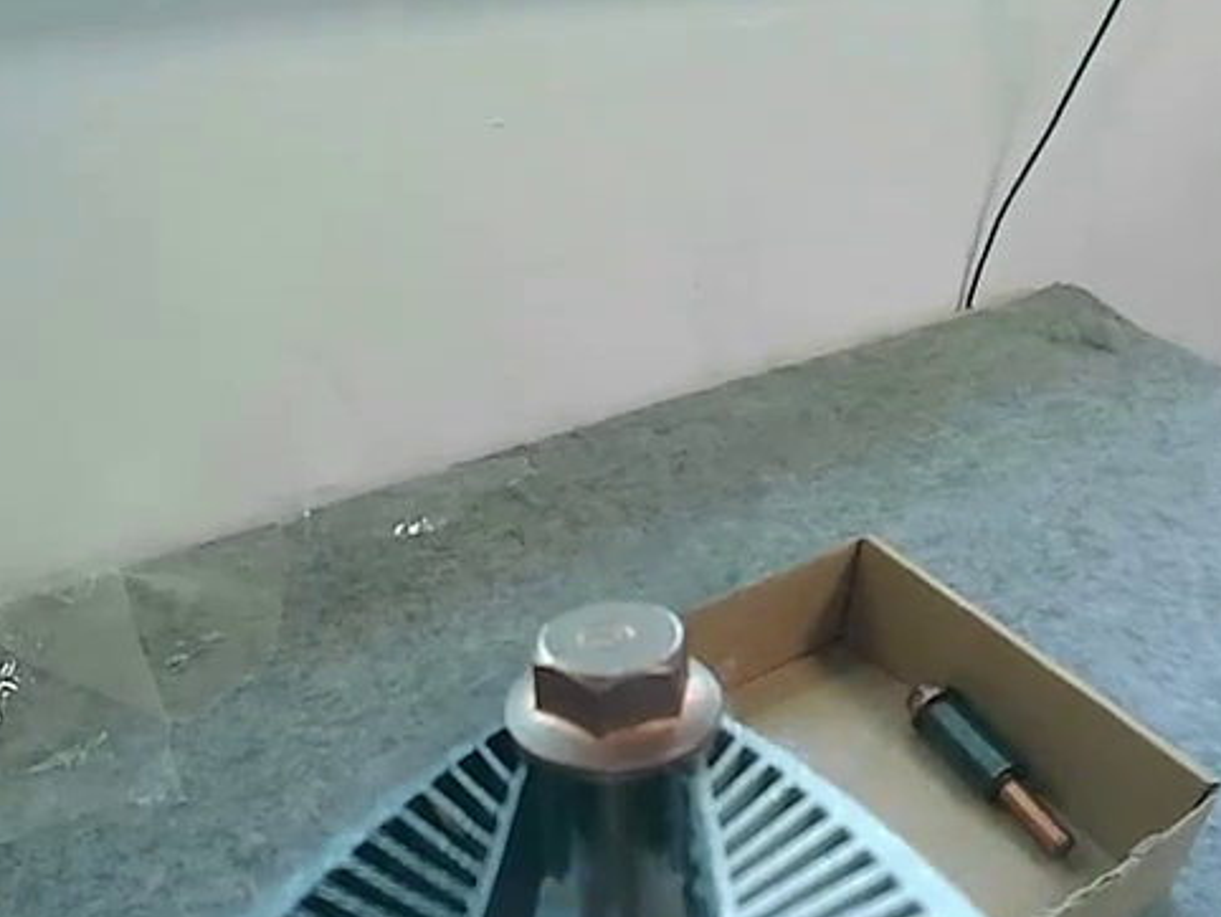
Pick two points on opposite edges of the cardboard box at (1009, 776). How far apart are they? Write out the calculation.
Real size ≈ 16.2 cm
Edge pixels: (768, 578), (1158, 898)
Size in pixels = sqrt((1158 - 768)^2 + (898 - 578)^2) = 504 px
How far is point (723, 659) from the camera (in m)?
0.42
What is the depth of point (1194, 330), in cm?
90.4
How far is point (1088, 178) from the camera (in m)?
0.73
